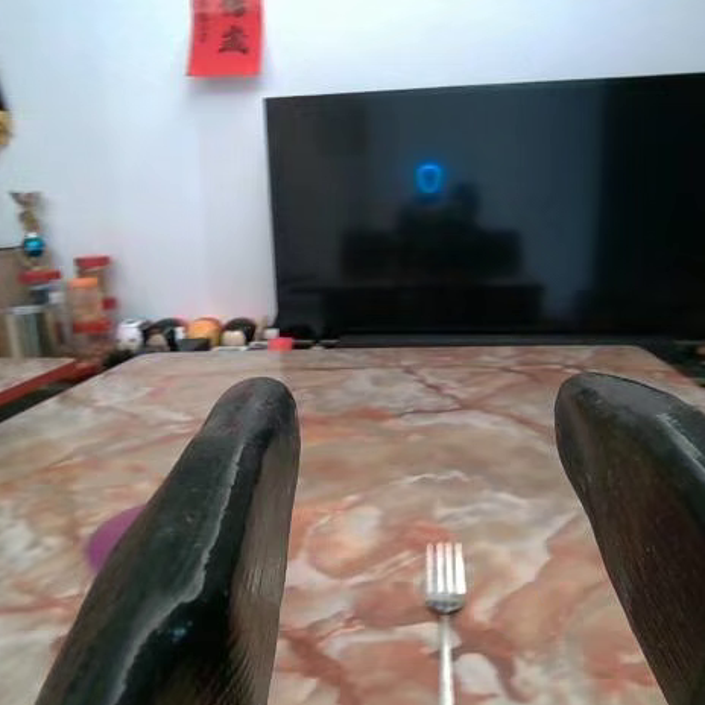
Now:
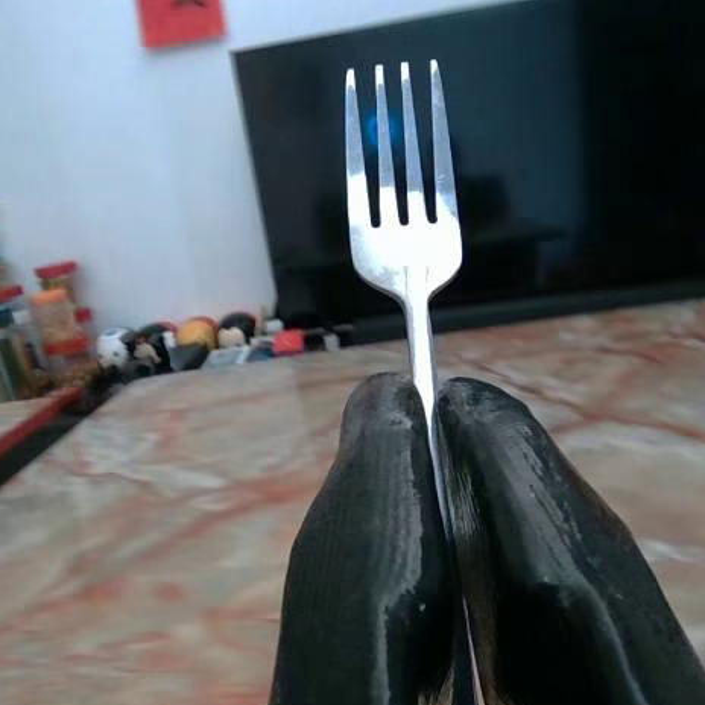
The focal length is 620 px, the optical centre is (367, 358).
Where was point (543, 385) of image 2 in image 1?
[446, 385]
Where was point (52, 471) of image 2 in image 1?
[68, 402]
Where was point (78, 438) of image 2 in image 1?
[91, 384]
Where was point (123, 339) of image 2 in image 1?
[140, 327]
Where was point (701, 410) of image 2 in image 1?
[543, 411]
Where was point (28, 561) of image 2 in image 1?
[45, 447]
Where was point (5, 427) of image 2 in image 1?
[35, 373]
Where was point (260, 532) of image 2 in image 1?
hidden
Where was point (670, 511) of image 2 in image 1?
[477, 458]
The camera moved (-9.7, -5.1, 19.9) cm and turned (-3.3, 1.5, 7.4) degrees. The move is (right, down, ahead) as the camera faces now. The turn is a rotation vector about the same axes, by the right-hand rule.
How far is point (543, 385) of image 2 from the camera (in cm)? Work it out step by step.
In image 1: (446, 385)
Lens distortion: small
Without the rotation = (446, 385) rotated by (3.3, -1.5, -7.4) degrees = (430, 340)
Shift in x = 430 − 543 = -113 px
Pixels from centre = 430 − 367 = 63 px
Depth = (focal length × move right − pixels from centre × move ahead) / shift = (620 × (-9.7) − 63 × 19.9) / (-113) = (-6014 − 1253.7) / (-113) = -7267.7 / (-113) = 64.3 cm
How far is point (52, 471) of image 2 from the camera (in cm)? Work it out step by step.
In image 1: (68, 402)
Lens distortion: small
Without the rotation = (68, 402) rotated by (3.3, -1.5, -7.4) degrees = (55, 406)
Shift in y = 406 − 471 = -65 px
Pixels from centre = 406 − 358 = 48 px
Depth = (focal length × move down − pixels from centre × move ahead) / shift = (620 × (-5.1) − 48 × 19.9) / (-65) = (-3162 − 955.2) / (-65) = -4117.2 / (-65) = 63.3 cm
